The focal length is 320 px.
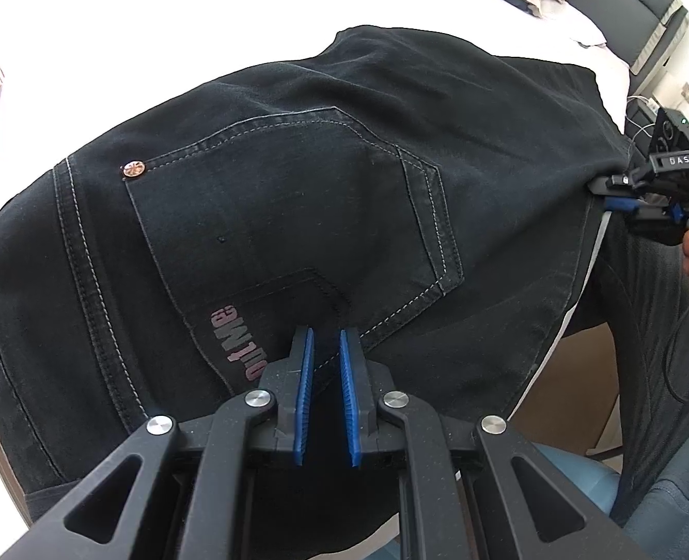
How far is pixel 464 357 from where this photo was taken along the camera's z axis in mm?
133

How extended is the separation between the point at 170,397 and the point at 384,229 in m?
0.116

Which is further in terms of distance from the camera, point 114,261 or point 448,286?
point 448,286

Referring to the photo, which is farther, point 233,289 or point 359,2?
point 359,2

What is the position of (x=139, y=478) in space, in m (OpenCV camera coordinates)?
(-0.040, 0.041, 0.045)

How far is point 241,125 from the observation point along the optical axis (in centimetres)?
13.4

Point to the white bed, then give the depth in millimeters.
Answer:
(137, 27), 218 millimeters

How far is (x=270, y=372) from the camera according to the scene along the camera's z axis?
9.0 cm

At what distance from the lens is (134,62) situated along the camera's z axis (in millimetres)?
193

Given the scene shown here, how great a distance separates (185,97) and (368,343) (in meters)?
0.154

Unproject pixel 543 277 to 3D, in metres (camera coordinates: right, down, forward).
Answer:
(0.116, 0.001, 0.160)

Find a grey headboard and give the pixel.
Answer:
[644,16]

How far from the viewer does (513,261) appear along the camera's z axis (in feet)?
0.524

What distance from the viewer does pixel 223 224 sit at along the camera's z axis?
0.383 feet

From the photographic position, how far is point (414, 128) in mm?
173

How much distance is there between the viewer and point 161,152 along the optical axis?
12.1cm

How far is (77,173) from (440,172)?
186 mm

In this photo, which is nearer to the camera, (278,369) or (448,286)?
(278,369)

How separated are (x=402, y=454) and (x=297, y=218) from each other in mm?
98
